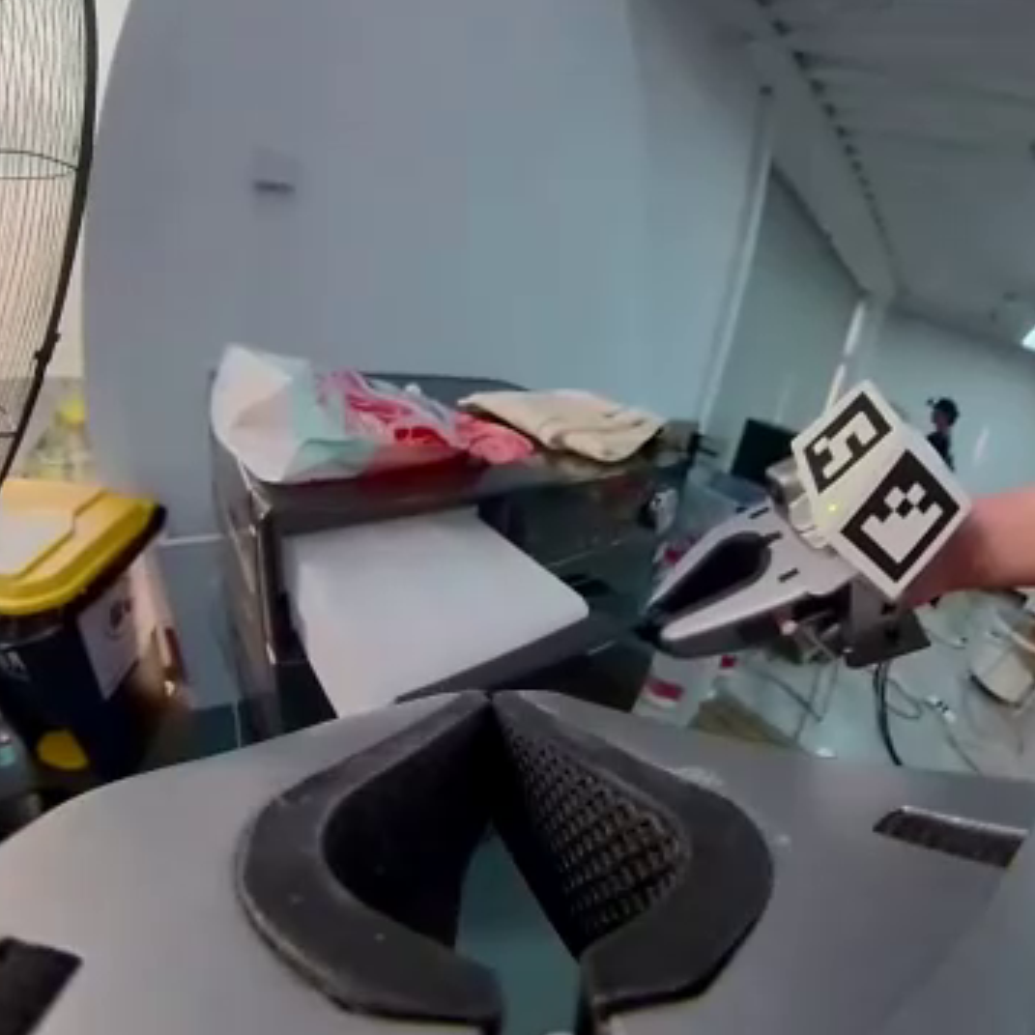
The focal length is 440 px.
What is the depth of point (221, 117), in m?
0.639
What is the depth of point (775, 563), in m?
0.225
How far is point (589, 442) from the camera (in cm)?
50.1
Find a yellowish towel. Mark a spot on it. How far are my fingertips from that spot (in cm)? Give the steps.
Where the fingertips would meet: at (505, 680), depth ≈ 11.0 cm
Yellowish towel: at (572, 421), depth ≈ 53.1 cm
Forward = object depth - fingertip depth = 53.1 - 11.0 = 42.1 cm
Right of the fingertips ≈ 11.2 cm
Down from the fingertips ≈ -12.4 cm
Straight-line distance = sqrt(forward^2 + right^2 + down^2) = sqrt(42.1^2 + 11.2^2 + (-12.4)^2) = 45.3 cm
